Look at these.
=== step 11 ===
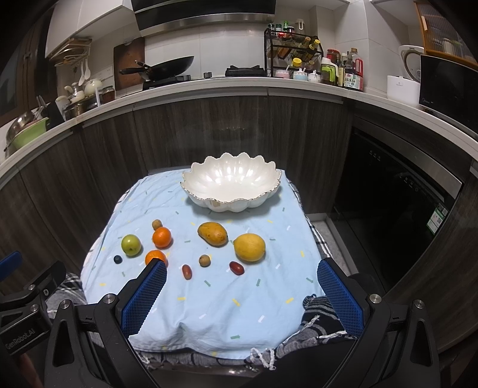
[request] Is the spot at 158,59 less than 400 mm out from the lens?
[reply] no
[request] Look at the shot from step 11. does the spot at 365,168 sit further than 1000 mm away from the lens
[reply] no
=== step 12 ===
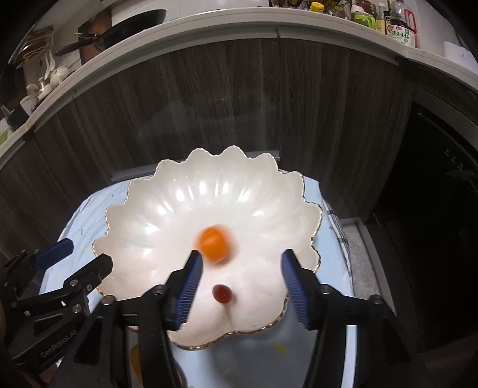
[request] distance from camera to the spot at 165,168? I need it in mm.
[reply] approximately 289 mm
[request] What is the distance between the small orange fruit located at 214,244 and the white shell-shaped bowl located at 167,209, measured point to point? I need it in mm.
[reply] approximately 132 mm
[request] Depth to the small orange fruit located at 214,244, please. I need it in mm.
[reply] approximately 202 mm
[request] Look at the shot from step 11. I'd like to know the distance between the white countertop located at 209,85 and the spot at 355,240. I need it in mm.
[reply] approximately 943 mm
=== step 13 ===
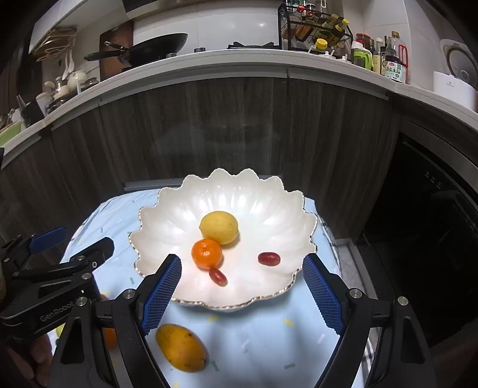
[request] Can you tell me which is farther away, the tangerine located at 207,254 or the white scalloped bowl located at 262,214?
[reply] the white scalloped bowl
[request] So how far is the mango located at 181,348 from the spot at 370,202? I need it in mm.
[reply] approximately 763 mm
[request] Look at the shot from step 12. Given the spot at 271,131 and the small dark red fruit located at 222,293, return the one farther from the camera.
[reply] the spot at 271,131
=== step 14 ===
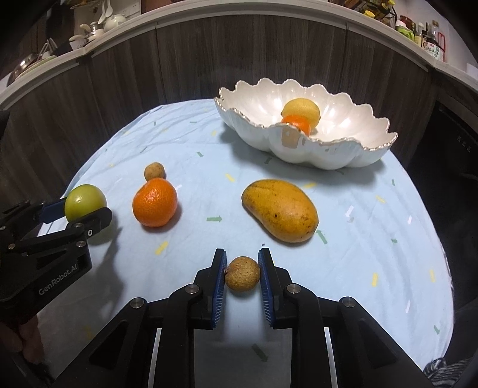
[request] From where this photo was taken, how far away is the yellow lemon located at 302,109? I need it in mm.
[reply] approximately 242 mm
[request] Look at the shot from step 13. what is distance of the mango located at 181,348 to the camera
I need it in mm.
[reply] approximately 151 mm
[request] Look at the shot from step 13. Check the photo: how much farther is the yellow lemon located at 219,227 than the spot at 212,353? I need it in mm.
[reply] approximately 104 mm
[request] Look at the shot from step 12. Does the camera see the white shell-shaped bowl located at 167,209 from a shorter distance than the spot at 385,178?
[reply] yes
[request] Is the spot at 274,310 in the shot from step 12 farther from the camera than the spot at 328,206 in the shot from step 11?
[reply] no
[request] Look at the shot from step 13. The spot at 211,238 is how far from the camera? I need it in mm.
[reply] approximately 277 mm
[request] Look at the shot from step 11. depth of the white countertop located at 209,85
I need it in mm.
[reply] approximately 594 mm
